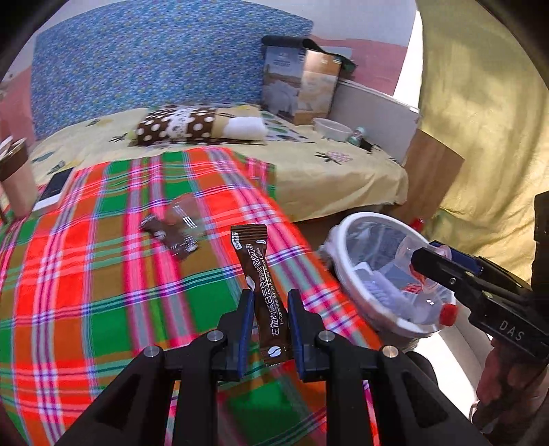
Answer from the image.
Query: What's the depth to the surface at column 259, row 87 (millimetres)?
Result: ~1197 millimetres
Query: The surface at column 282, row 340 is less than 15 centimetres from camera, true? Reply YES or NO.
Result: YES
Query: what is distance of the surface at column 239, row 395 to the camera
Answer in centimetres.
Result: ~12.7 centimetres
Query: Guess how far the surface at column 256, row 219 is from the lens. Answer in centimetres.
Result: ~26.9 centimetres
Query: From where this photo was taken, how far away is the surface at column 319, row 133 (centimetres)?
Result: ~102.8 centimetres
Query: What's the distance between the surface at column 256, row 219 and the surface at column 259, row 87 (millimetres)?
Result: ~1397 millimetres
